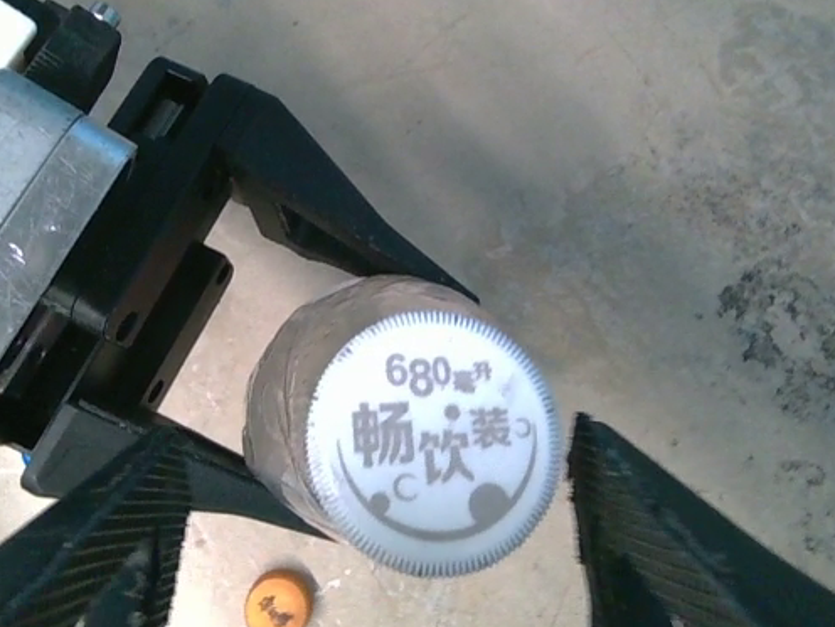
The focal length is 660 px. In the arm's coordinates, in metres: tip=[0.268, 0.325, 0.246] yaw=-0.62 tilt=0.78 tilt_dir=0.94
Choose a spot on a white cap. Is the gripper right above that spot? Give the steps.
White cap: pixel (435, 462)
Where the gripper would land: (377, 458)
Offset right in the image: about 0.007 m
Offset up in the image: about 0.001 m
Image right, in the arm's axes = (cos(yaw), sin(yaw)) = (cos(-0.62), sin(-0.62)) = (0.814, -0.581)
Image up, in the arm's axes = (-sin(yaw), cos(yaw)) = (0.581, 0.814)
Move = offset right * image right + offset up * image up = 0.007 * (0.814, -0.581) + 0.001 * (0.581, 0.814) = (0.006, -0.003) m
New position = tip + move = (0.268, 0.325) + (0.006, -0.003) = (0.274, 0.322) m
Distance to move = sqrt(0.006^2 + (-0.003)^2) = 0.007 m
Lined up (within 0.02 m)? 0.007 < 0.02, so yes
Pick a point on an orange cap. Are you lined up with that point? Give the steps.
Orange cap: pixel (278, 604)
Where the gripper would land: (377, 458)
Offset right in the image: about -0.046 m
Offset up in the image: about -0.070 m
Image right, in the arm's axes = (cos(yaw), sin(yaw)) = (cos(-0.62), sin(-0.62)) = (0.814, -0.581)
Image up, in the arm's axes = (-sin(yaw), cos(yaw)) = (0.581, 0.814)
Move = offset right * image right + offset up * image up = -0.046 * (0.814, -0.581) + (-0.070) * (0.581, 0.814) = (-0.078, -0.030) m
New position = tip + move = (0.268, 0.325) + (-0.078, -0.030) = (0.190, 0.295) m
Distance to move = sqrt((-0.078)^2 + (-0.030)^2) = 0.084 m
Lined up (within 0.02 m)? 0.084 >= 0.02, so no
